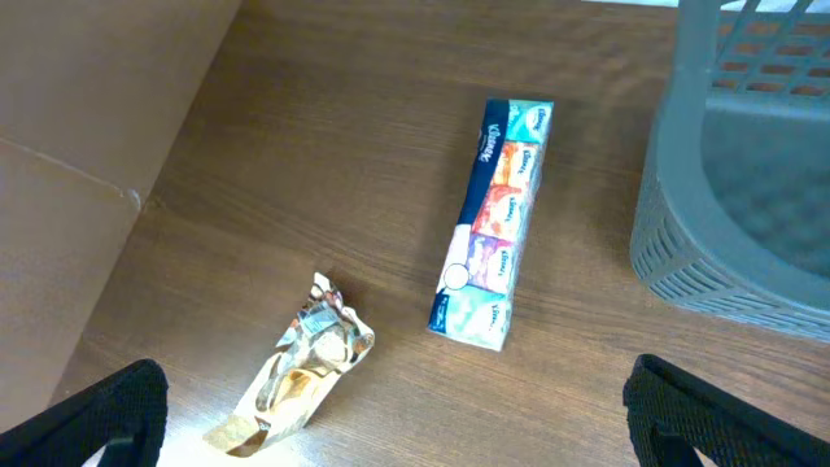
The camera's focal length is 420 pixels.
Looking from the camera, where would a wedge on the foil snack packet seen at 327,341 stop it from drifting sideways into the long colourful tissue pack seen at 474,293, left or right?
Right
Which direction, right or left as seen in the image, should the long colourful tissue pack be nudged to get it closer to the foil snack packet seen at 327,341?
Left
